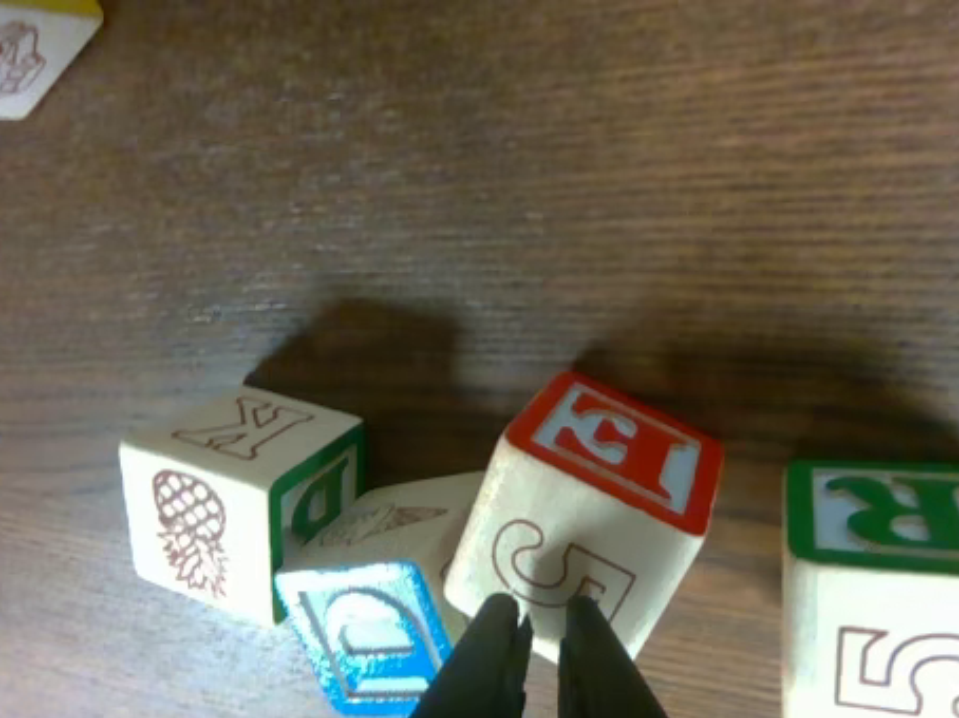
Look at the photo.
Is the pale pineapple-marked cube at <239, 474> more than 2 cm wide, edge to edge?
1) No 2) Yes
2
What's the range from the camera to the pale pineapple-marked cube at <239, 474>?
1) 39.7 cm 2) 25.9 cm 3) 16.9 cm 4) 11.0 cm
4
Measure the straight-line distance from the pineapple at <193, 516> to the pale pineapple-marked cube at <239, 474>.
1) 5.8 cm 2) 1.4 cm 3) 2.8 cm
2
What is the distance between the camera and the pineapple at <193, 516>?
1) 11.5 cm 2) 65.0 cm 3) 36.4 cm 4) 20.5 cm
1
